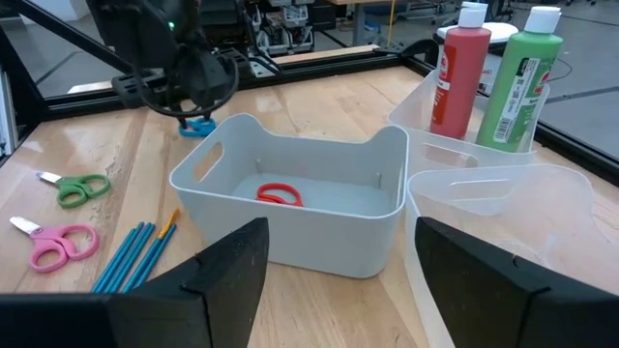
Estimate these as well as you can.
Prompt: What lateral and vertical jog brings the TCP onto the line toward the bottle at <534, 46>? Reply in plain English.
Response: It needs 21.8 cm to the right and 6.8 cm up.

Prompt: Tell me how much farther the gripper must advance to line up with the bottle at <534, 46>. Reply in plain English.
Response: 25.1 cm in the pointing direction.

